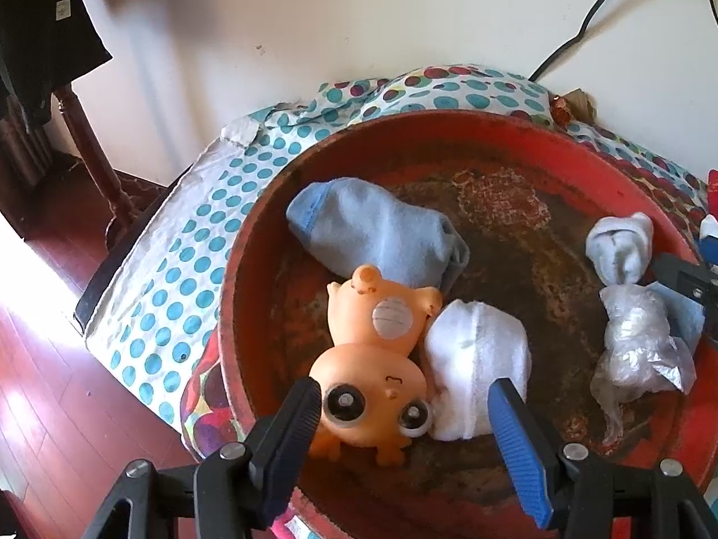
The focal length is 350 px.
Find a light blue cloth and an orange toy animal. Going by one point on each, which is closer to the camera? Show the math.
Light blue cloth: at (348, 222), depth ~ 17.7 cm
Orange toy animal: at (373, 390), depth ~ 12.5 cm
Depths: 12.5 < 17.7
Closer to the camera: orange toy animal
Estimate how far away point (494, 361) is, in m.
0.135
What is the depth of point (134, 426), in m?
0.267
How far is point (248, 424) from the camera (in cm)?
11.8
